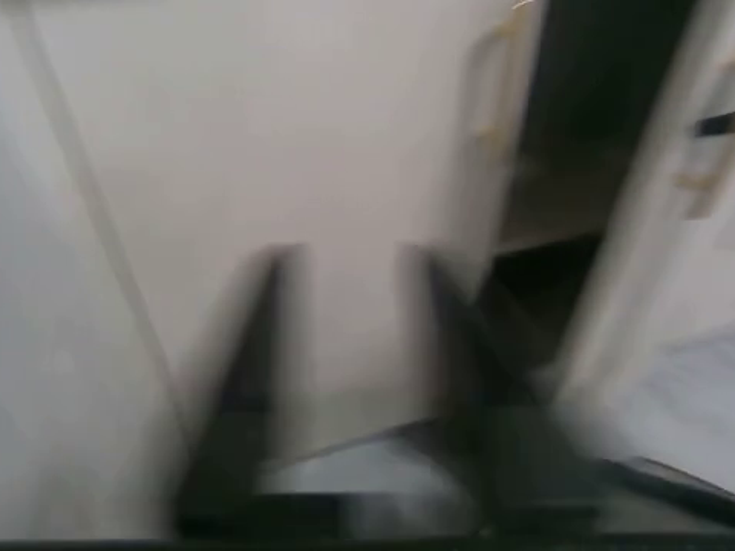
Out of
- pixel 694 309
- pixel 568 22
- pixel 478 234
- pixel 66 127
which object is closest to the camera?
pixel 66 127

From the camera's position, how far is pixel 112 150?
1.161 feet

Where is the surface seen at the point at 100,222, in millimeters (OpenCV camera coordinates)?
(-216, -43, 384)

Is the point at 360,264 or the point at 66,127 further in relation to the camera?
the point at 360,264

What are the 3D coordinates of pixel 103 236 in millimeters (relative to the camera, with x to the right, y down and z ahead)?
(-218, -32, 392)

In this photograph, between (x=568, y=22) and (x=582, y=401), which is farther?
(x=582, y=401)

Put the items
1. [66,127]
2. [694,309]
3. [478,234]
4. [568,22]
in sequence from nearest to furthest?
[66,127]
[568,22]
[478,234]
[694,309]

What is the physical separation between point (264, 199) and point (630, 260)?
0.553 m

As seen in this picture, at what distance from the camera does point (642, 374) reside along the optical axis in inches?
39.78

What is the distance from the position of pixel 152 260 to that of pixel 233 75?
0.577 ft

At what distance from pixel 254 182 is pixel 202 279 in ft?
0.358

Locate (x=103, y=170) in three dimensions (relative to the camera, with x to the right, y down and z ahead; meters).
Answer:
(-0.200, -0.079, 0.359)

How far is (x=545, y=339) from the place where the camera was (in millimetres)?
783

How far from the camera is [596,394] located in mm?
961

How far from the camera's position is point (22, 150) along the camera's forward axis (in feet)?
0.998

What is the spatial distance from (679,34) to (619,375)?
2.250 ft

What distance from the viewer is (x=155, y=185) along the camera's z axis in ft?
1.261

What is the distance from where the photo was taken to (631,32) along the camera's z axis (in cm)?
47.8

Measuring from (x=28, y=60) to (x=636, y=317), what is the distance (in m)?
0.874

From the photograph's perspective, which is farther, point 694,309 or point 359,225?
point 694,309

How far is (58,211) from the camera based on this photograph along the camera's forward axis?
34.8cm

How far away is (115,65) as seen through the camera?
32.1cm

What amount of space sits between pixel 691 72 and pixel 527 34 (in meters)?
0.229
